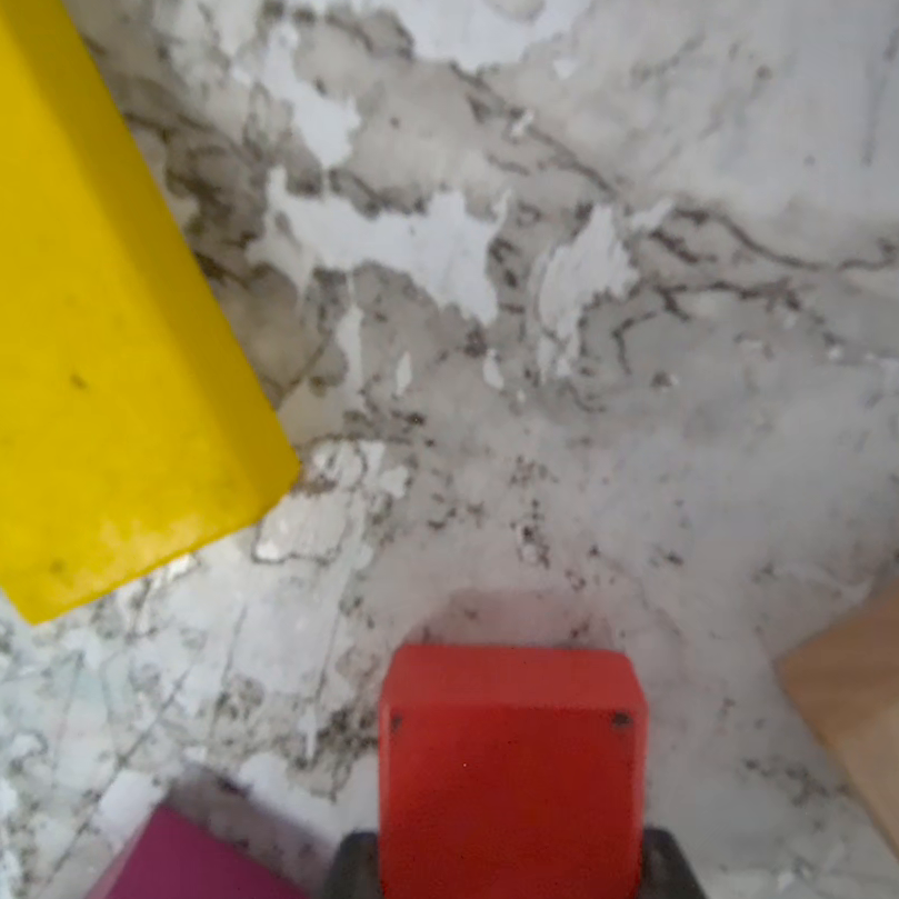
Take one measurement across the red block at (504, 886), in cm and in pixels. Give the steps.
Real size ≈ 2.8 cm
Edges: (382, 886), (636, 886)
Size in pixels = 636 − 382 = 254 px
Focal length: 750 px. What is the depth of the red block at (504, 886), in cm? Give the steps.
Distance = focal length × real size ÷ size in pixels = 750 × 2.8 ÷ 254 = 8.3 cm
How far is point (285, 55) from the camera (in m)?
0.076
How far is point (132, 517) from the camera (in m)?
0.074
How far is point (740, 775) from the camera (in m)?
0.102
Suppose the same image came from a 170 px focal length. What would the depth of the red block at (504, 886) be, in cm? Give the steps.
Distance = focal length × real size ÷ size in pixels = 170 × 2.8 ÷ 254 = 1.9 cm
